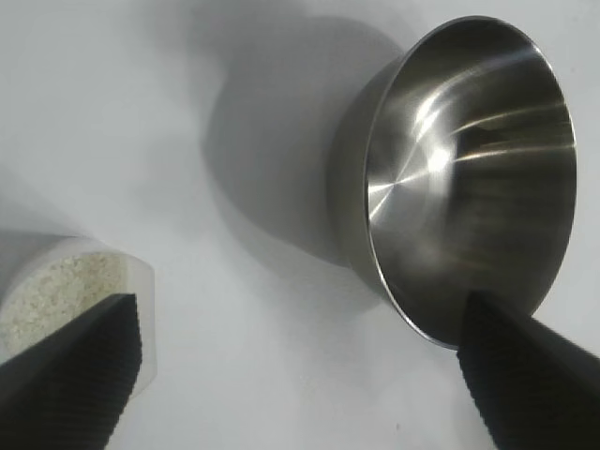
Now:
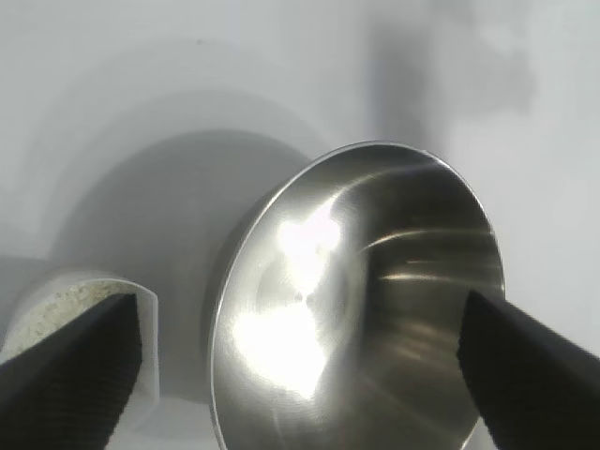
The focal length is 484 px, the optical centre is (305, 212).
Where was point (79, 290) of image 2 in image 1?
[74, 263]
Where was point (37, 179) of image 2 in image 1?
[29, 151]
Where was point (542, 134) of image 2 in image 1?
hidden
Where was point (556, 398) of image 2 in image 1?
on the gripper
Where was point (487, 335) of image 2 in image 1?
on the gripper
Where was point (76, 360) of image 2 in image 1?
on the gripper
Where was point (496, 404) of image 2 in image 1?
on the gripper
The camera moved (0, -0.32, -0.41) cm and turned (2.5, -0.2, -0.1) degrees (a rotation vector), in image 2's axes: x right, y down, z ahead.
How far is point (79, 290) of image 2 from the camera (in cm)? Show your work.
Same point in image 1: (74, 263)
Lens distortion: small
Without the rotation = (74, 263) rotated by (-2.5, 0.2, 0.1) degrees = (75, 284)
Disparity in y = 284 - 290 = -6 px, too small to triangulate
Depth ~ 22.1 cm
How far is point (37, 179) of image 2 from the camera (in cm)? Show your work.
Same point in image 1: (29, 151)
Lens distortion: small
Without the rotation = (29, 151) rotated by (-2.5, 0.2, 0.1) degrees = (33, 172)
Disparity in y = 172 - 179 = -7 px, too small to triangulate
Depth ~ 27.3 cm
